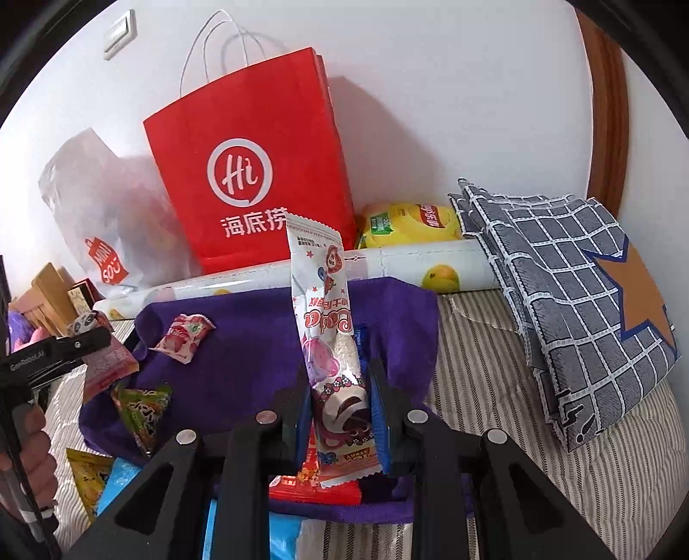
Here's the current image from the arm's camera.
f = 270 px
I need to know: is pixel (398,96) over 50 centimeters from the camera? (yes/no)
No
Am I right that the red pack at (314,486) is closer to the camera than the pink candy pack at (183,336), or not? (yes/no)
Yes
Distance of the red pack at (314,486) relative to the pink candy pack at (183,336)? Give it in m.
0.222 meters
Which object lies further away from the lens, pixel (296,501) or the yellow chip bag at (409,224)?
The yellow chip bag at (409,224)
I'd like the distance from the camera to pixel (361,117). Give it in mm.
298 millimeters
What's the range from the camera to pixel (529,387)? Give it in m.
0.175 meters
